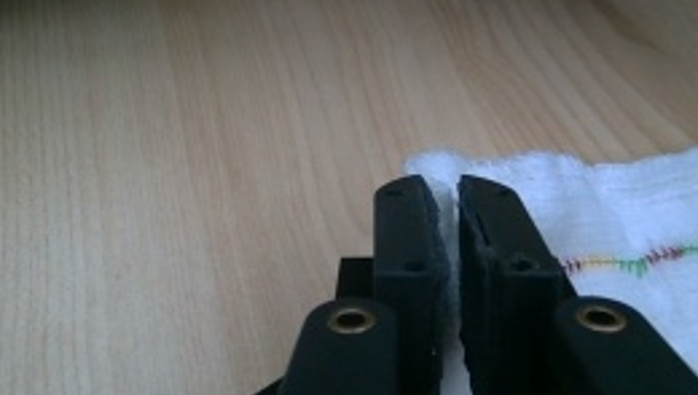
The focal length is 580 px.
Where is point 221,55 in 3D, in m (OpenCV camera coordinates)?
(-0.040, -0.045, 0.188)

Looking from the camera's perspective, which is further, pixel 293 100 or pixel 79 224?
pixel 293 100

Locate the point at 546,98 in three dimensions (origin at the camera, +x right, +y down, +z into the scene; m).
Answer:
(0.068, -0.034, 0.194)

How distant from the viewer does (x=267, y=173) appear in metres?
0.168

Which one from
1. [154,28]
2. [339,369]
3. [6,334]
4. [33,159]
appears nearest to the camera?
[339,369]

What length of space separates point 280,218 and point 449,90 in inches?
2.87

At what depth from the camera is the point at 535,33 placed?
209 millimetres

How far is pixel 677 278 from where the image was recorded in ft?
0.537

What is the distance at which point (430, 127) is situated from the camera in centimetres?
18.2

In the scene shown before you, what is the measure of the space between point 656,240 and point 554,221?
0.113ft

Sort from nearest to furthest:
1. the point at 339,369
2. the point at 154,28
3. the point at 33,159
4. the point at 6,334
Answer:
the point at 339,369, the point at 6,334, the point at 33,159, the point at 154,28

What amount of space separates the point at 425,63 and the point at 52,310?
0.131m

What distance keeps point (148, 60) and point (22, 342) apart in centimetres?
8.9

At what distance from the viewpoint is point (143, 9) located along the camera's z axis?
19.4cm

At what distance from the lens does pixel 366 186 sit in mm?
169

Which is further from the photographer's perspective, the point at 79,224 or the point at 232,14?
the point at 232,14

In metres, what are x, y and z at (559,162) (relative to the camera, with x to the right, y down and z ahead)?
(0.063, -0.010, 0.170)

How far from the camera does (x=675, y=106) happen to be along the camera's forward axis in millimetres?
199

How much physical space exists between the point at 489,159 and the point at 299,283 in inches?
2.64

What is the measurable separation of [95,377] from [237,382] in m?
0.031

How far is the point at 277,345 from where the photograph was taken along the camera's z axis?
0.471 feet

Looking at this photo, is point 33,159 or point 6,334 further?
point 33,159

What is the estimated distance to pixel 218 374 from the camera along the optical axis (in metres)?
0.139
